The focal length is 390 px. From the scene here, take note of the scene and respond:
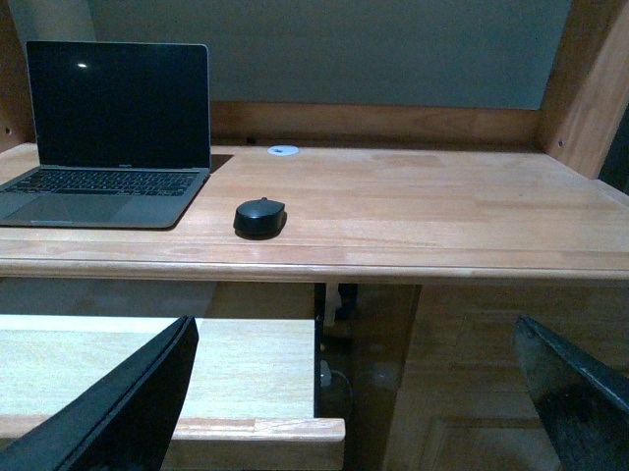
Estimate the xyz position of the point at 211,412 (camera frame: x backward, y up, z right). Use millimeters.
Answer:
(-352, -156, -93)

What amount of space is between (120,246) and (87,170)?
0.29 metres

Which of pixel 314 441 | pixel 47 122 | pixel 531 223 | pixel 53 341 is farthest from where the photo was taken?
pixel 47 122

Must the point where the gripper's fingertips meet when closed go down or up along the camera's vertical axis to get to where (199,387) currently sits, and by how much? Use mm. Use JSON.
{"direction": "down", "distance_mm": 120}

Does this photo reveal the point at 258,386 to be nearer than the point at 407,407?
Yes

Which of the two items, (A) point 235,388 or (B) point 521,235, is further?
(B) point 521,235

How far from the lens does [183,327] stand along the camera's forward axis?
0.299 feet

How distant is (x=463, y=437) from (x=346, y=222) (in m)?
0.40

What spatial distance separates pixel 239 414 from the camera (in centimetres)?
35.2

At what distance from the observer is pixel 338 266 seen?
43.3 centimetres

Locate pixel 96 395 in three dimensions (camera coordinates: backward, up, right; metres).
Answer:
(-0.070, -0.028, -0.039)

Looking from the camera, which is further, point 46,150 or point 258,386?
point 46,150

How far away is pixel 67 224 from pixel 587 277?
0.62 metres

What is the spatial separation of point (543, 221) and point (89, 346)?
0.59 meters

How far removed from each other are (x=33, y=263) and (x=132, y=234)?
0.348ft

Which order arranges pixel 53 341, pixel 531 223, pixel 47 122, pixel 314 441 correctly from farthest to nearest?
pixel 47 122 → pixel 531 223 → pixel 53 341 → pixel 314 441

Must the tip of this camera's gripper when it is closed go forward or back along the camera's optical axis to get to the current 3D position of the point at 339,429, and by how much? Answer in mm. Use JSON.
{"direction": "forward", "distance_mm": 219}

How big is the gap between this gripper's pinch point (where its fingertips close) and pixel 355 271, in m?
0.33

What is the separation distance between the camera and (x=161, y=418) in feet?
0.27

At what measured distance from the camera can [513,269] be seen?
43.5 cm

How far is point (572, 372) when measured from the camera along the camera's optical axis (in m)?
0.08

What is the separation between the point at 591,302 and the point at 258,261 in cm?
39.9

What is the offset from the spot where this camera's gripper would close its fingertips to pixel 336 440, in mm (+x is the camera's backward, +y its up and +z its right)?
(-212, -138, 10)

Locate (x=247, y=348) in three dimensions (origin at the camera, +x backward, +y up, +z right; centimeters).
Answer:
(-42.2, -11.7, -7.3)

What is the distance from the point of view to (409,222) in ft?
1.73

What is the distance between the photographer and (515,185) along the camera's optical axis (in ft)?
2.13

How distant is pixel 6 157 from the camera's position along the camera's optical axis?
73.9 cm
